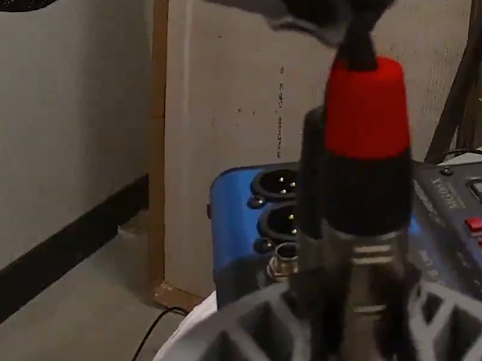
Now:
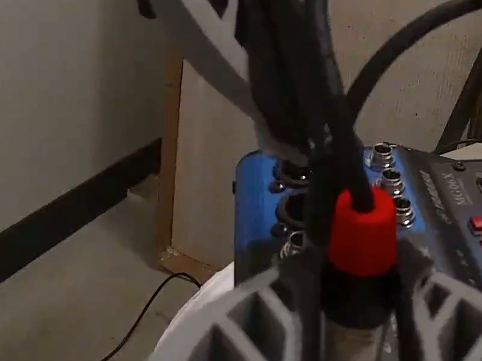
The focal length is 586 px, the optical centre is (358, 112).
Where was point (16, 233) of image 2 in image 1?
[5, 277]
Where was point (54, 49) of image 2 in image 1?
[34, 87]
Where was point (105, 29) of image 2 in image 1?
[86, 65]
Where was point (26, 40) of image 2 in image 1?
[5, 80]
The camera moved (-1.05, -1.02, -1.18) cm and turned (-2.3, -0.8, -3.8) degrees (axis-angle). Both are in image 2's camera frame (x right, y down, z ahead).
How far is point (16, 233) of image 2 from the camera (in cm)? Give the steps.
Same point in image 1: (5, 277)
Lens distortion: too large to triangulate
Estimated depth: about 119.7 cm
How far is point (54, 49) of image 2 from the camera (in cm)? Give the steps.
Same point in image 1: (34, 87)
Lens distortion: too large to triangulate
Estimated depth: about 119.9 cm
